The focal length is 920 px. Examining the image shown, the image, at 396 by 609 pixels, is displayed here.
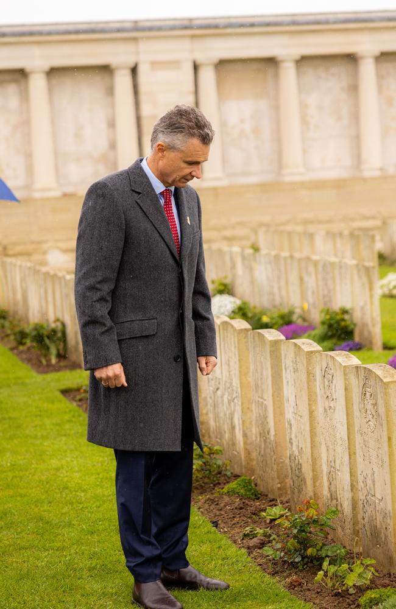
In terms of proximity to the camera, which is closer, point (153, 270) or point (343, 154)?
point (153, 270)

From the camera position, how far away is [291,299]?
427 inches

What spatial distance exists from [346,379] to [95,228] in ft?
4.39

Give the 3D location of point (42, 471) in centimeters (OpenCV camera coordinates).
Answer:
(-103, 111, 606)

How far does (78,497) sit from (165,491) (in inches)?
64.0

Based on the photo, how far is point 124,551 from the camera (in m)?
3.91

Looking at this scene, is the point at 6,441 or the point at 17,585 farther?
the point at 6,441

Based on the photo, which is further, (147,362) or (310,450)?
(310,450)

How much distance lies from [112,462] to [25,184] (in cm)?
1536

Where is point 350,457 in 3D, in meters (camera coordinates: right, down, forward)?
(0.70, 0.70, 4.20)

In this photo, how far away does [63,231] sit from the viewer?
19359 millimetres

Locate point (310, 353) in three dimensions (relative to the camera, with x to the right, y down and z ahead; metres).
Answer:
(0.56, 0.25, 4.59)

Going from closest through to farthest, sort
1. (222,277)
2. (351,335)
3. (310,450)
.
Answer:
(310,450), (351,335), (222,277)

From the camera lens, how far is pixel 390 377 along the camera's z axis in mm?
3863

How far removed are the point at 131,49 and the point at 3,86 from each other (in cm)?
296

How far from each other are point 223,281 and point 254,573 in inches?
327

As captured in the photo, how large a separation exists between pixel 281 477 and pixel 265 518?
1.11ft

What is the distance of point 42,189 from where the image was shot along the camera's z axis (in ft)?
66.4

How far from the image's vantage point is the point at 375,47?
21406 millimetres

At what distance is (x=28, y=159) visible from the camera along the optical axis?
20625mm

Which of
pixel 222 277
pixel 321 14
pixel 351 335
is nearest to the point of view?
pixel 351 335

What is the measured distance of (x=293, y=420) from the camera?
4.81 meters

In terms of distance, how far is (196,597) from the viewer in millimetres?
4016
